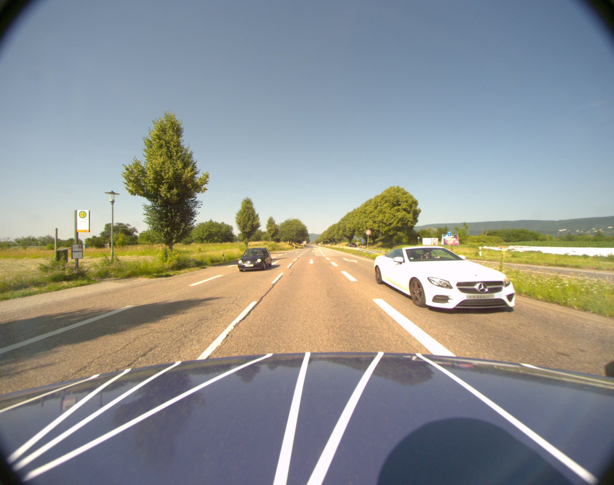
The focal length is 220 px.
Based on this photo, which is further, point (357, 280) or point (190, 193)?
point (190, 193)

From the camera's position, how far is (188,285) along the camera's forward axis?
9637 millimetres

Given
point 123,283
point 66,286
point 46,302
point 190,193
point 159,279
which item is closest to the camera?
point 46,302

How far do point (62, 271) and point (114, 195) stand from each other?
4.93 m

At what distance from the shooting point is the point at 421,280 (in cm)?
488

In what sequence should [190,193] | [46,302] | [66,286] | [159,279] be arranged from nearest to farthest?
[46,302]
[66,286]
[159,279]
[190,193]

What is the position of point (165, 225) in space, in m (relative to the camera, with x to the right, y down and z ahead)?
(-10.40, -1.44, 15.68)

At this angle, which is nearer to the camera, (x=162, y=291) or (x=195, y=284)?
(x=162, y=291)

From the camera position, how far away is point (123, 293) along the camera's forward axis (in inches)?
333

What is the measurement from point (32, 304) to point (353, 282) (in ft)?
36.4

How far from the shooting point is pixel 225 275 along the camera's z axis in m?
12.4

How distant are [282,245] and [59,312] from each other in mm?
61190

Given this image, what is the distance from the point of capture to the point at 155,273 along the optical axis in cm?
1358

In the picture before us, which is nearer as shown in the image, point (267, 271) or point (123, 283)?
point (123, 283)

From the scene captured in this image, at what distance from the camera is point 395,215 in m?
54.7

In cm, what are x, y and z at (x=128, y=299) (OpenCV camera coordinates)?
(-613, 186, 734)

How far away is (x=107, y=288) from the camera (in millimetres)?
9625

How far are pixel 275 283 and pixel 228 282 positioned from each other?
7.72ft

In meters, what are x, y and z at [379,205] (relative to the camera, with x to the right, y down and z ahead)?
(18.68, -10.23, 56.15)

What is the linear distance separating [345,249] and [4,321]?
35.9 m

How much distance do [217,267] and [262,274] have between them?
7.24 m

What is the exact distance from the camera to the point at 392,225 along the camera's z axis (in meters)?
51.5

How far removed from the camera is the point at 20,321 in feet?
17.7
